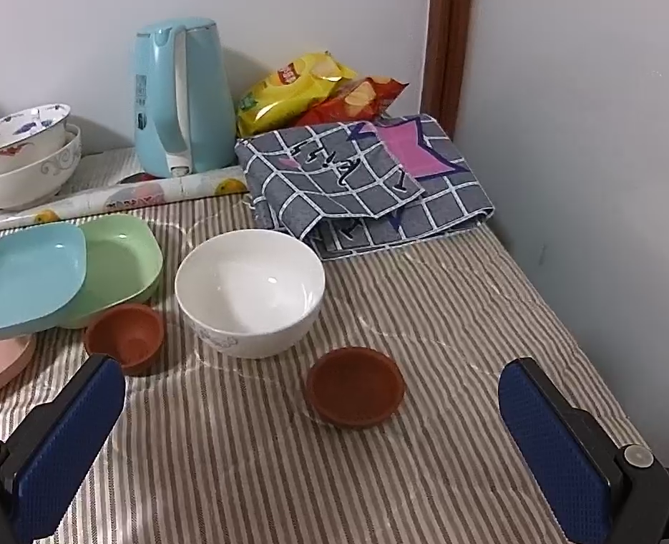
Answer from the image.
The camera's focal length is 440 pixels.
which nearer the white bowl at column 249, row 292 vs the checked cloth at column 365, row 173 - the white bowl
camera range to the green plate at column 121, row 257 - 44.1 cm
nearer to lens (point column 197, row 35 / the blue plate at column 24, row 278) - the blue plate at column 24, row 278
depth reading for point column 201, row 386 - 33.5 cm
